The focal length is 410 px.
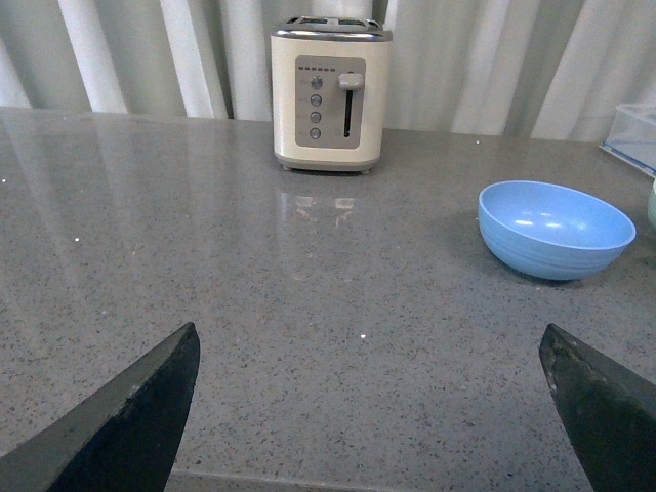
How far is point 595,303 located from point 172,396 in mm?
380

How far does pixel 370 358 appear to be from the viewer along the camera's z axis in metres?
0.29

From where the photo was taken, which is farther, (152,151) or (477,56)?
(477,56)

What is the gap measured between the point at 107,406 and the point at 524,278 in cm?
38.5

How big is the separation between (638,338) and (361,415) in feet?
0.78

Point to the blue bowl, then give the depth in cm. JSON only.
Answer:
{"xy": [556, 227], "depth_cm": 42.6}

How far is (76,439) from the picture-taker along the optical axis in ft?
0.21

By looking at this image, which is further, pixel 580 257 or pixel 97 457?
pixel 580 257

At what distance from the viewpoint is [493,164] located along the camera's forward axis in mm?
651

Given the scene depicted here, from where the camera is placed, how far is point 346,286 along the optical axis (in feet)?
1.20

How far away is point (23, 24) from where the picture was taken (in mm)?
724

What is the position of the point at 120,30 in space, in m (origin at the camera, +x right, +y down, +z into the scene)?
(-0.369, -0.395, 0.721)

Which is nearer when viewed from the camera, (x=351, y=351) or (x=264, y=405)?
(x=264, y=405)

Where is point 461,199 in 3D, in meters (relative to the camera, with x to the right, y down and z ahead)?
(0.172, -0.068, 0.526)

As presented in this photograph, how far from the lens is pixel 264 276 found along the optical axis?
0.37 meters

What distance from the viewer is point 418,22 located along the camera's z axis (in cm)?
67.0

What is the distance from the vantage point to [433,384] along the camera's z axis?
271 mm

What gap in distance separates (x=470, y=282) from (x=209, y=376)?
24.2cm
